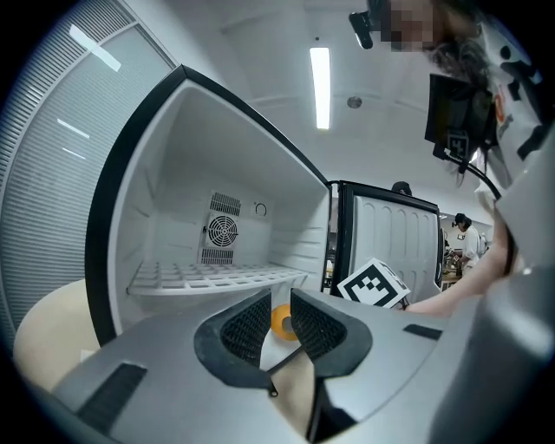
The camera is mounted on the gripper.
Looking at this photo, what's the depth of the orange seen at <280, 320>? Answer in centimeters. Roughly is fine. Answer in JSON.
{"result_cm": 21}

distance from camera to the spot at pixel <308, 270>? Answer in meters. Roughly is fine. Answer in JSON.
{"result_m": 0.34}

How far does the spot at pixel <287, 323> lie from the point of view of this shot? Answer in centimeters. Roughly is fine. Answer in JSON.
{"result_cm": 20}

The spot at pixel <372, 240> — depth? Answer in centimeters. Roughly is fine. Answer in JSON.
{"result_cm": 30}

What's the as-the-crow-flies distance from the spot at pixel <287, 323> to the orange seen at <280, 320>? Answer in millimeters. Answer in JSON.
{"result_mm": 16}

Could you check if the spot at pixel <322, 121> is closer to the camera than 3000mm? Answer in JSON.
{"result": true}

